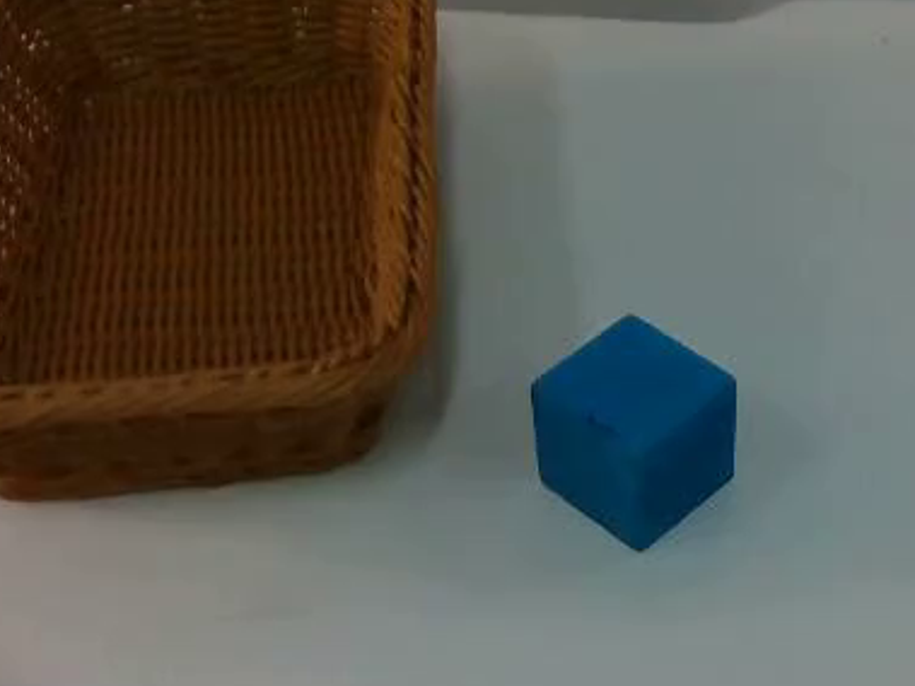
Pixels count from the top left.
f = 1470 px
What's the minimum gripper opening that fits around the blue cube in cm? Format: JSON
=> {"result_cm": 7.2}
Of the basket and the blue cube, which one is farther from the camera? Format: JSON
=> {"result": "basket"}
